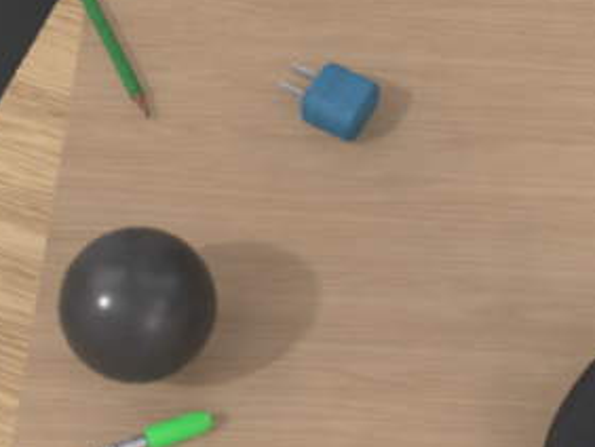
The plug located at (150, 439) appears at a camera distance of 47.8 centimetres.
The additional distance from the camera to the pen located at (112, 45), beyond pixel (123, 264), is 12.6 centimetres.
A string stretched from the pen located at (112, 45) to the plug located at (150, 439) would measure 21.1 centimetres.
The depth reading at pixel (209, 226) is 53.8 centimetres.
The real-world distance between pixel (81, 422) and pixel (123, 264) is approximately 8.3 centimetres.
